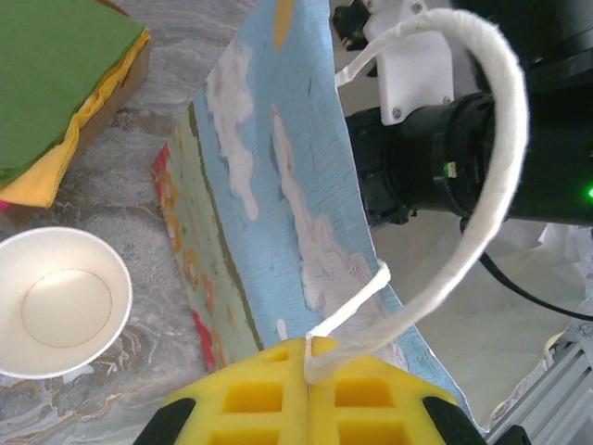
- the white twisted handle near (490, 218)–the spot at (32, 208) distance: 351 mm
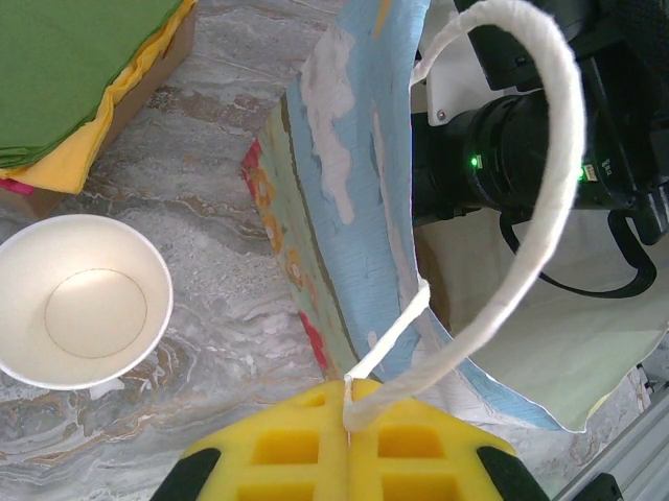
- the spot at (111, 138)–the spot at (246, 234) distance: 128 mm
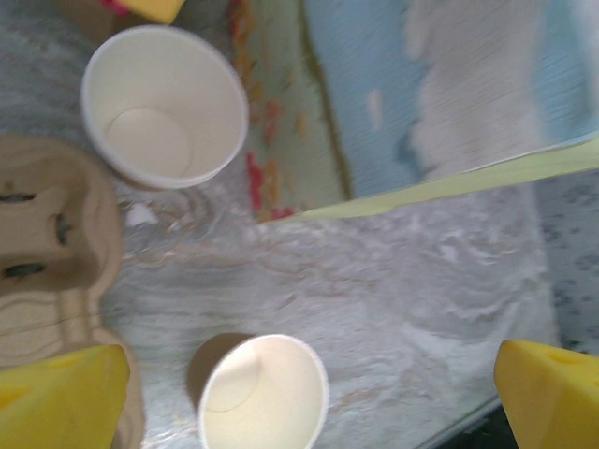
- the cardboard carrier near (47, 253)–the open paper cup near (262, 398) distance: 192 mm
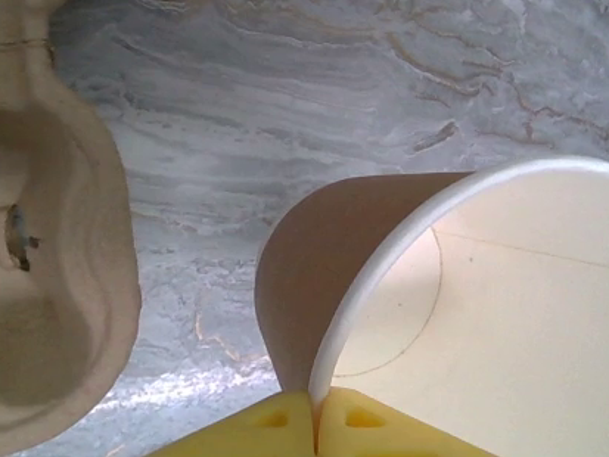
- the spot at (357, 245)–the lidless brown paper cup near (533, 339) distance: 78 mm
